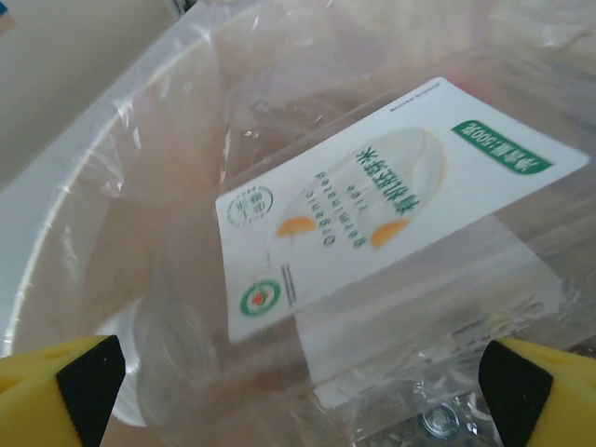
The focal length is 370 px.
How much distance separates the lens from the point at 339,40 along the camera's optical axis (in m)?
0.158

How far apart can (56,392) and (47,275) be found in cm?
5.8

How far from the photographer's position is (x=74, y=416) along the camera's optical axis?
76 millimetres

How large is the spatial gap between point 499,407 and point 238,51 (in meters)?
0.144

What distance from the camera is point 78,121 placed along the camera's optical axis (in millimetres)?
553

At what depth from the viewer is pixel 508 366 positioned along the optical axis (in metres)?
0.083

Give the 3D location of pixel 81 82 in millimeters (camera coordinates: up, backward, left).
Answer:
(231, -594, 351)

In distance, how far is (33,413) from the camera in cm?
6.5

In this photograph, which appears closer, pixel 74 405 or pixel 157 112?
pixel 74 405

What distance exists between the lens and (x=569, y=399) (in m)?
0.065

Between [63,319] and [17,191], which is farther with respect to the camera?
[17,191]

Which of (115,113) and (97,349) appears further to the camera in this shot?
(115,113)

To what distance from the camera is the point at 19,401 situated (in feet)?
0.204

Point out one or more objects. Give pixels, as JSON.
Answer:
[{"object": "bottle", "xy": [391, 214]}]

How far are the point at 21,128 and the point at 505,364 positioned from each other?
0.691 meters

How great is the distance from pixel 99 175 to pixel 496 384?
134mm

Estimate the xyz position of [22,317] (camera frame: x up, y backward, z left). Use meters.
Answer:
(-0.028, -0.110, 0.083)

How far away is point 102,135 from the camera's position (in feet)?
0.402
